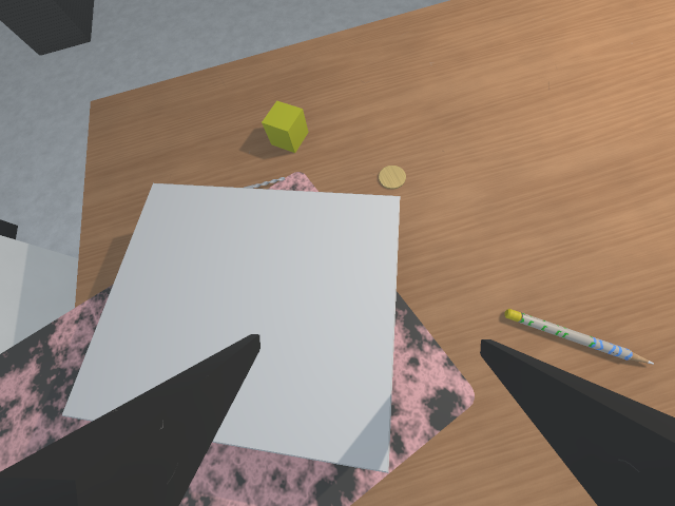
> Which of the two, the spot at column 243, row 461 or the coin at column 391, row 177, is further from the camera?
The coin at column 391, row 177
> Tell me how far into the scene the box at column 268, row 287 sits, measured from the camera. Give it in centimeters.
15.5cm
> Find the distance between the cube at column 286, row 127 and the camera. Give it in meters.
0.227m
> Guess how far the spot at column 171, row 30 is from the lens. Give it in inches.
68.9in
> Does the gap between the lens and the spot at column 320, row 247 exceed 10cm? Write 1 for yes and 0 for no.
1
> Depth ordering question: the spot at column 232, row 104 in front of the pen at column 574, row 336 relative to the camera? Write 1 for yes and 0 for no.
0
